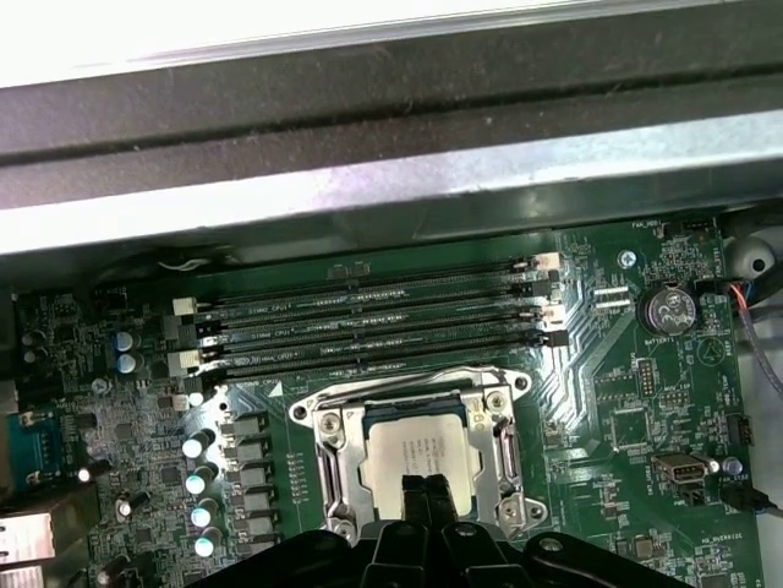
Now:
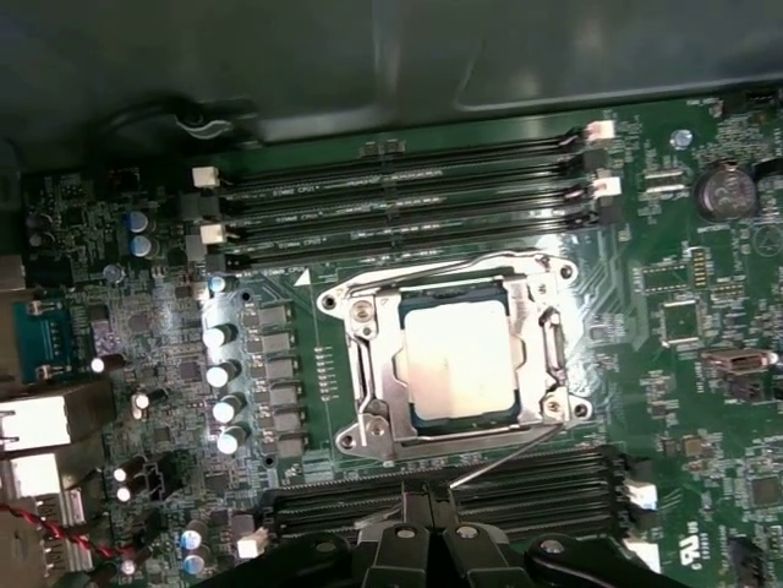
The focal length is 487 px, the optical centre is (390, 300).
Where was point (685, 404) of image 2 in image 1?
[636, 506]
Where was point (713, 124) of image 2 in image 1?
[657, 244]
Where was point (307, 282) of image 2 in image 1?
[280, 393]
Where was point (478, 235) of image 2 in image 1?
[438, 351]
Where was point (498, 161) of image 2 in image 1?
[456, 281]
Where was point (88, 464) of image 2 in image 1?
[73, 567]
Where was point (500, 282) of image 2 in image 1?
[458, 395]
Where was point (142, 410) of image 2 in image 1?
[125, 516]
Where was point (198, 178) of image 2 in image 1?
[178, 308]
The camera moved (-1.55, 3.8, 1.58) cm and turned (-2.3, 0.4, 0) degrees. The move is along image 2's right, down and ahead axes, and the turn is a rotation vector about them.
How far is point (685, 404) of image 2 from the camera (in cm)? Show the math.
Same point in image 1: (636, 506)
Lens distortion: small
With the camera's turn undone = (636, 506) rotated by (2.3, -0.4, 0) degrees = (628, 483)
Shift in y = 483 - 404 = 79 px
Pixels from centre = 483 - 300 = 183 px
Depth = (focal length * move down - pixels from centre * move ahead) / shift = (487 * 3.8 - 183 * 1.58) / 79 = (1850.6 - 289.14) / 79 = 1561.46 / 79 = 19.8 cm
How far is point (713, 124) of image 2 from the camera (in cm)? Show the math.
Same point in image 1: (657, 244)
Lens distortion: small
With the camera's turn undone = (657, 244) rotated by (2.3, -0.4, 0) degrees = (654, 224)
Shift in y = 224 - 124 = 100 px
Pixels from centre = 224 - 300 = -76 px
Depth = (focal length * move down - pixels from centre * move ahead) / shift = (487 * 3.8 - (-76) * 1.58) / 100 = (1850.6 - (-120.08)) / 100 = 1970.68 / 100 = 19.7 cm
